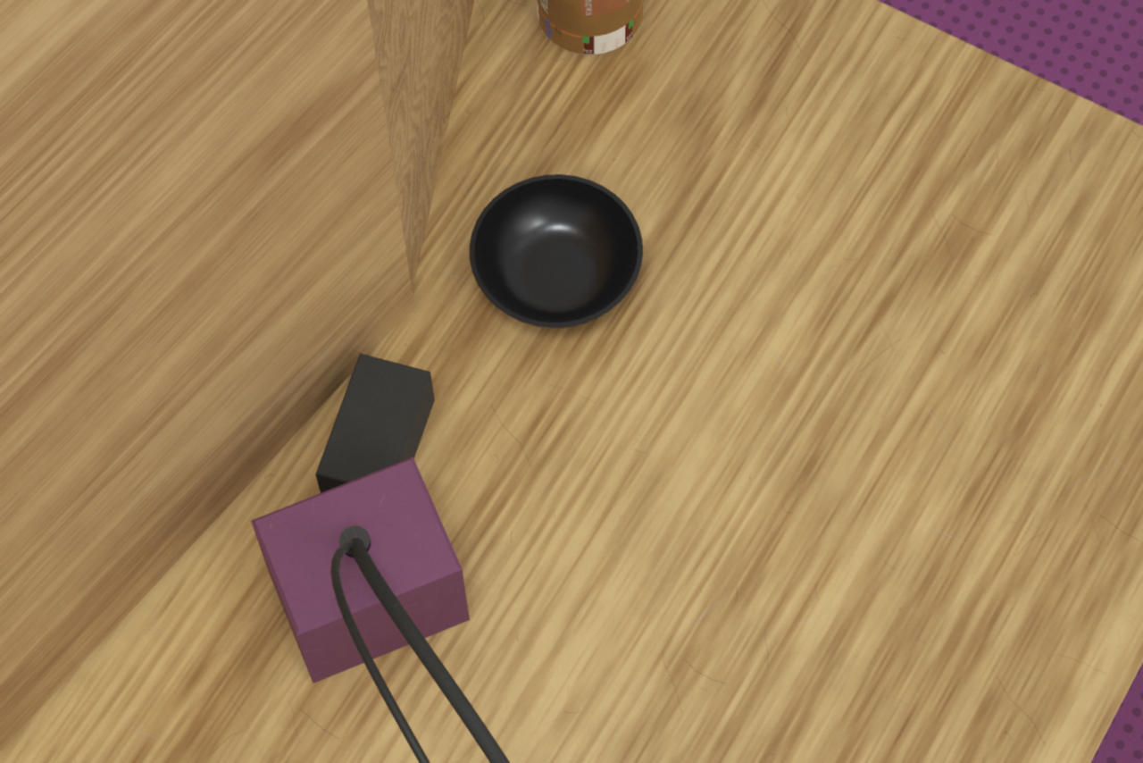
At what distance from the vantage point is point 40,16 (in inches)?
36.88

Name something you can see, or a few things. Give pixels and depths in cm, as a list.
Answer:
- box (376,421): 136.4 cm

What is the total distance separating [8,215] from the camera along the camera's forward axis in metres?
1.003

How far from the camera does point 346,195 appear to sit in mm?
1266

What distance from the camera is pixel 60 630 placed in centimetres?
129.3

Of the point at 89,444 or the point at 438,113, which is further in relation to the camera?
the point at 438,113

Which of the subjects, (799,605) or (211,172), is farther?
(799,605)

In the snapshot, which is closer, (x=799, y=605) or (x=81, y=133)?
(x=81, y=133)

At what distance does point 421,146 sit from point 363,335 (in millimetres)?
112

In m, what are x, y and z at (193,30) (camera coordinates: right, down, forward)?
(-0.160, -0.148, 1.038)

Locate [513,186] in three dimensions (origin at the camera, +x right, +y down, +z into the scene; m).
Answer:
(-0.034, -0.114, 1.439)

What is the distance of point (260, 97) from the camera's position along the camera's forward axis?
1.123 m

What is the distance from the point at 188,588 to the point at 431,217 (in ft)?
0.881

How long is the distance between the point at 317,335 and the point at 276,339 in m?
0.046

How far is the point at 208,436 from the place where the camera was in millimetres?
1302

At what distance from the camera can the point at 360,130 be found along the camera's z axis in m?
1.233

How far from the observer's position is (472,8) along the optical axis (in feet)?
5.015

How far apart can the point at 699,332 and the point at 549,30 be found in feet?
0.720
